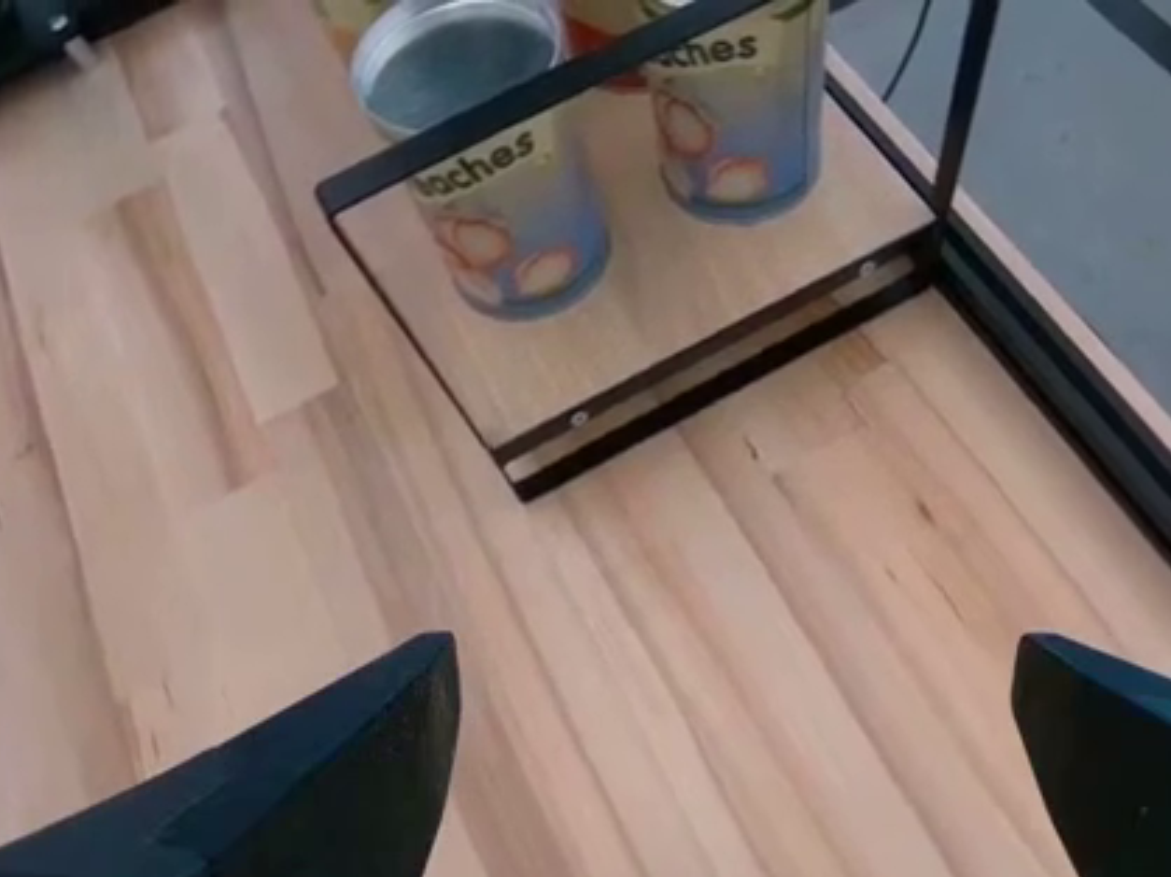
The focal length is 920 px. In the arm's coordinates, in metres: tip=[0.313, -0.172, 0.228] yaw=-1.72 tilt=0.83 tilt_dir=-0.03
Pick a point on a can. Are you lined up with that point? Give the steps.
Can: pixel (732, 82)
Going straight down, the gripper lands at: (777, 860)
Offset right in the image ≈ -0.002 m
Offset up in the image ≈ 0.232 m
Image right, in the arm's axes = (cos(yaw), sin(yaw)) = (cos(-1.72), sin(-1.72)) = (-0.149, -0.989)
Image up, in the arm's axes = (-sin(yaw), cos(yaw)) = (0.989, -0.149)
Move = offset right × image right + offset up × image up = -0.002 × (-0.149, -0.989) + 0.232 × (0.989, -0.149) = (0.230, -0.033) m
Target = tip + move = (0.313, -0.172) + (0.230, -0.033) = (0.543, -0.205) m
Distance to move = √(0.230² + (-0.033)²) = 0.232 m
Lined up (within 0.02 m)? 0.232 ≥ 0.02, so no
